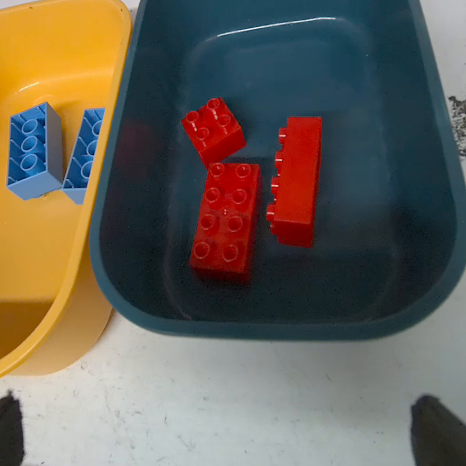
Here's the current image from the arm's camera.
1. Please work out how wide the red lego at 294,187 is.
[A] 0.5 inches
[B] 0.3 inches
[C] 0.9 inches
C
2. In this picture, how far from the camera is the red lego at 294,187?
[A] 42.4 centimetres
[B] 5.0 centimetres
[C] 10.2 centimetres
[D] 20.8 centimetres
D
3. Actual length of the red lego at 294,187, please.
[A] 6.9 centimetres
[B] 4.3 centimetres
A
